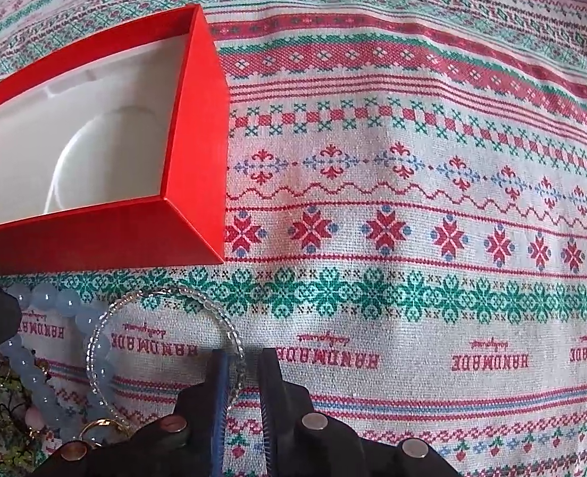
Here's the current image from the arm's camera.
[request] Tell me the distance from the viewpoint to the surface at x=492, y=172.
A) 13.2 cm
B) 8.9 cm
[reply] A)
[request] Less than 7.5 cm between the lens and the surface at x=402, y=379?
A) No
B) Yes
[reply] A)
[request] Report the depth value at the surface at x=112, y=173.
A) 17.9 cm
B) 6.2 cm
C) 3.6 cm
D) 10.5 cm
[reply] D)
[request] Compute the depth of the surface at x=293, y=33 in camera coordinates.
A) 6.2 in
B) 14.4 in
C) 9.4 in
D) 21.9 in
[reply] A)
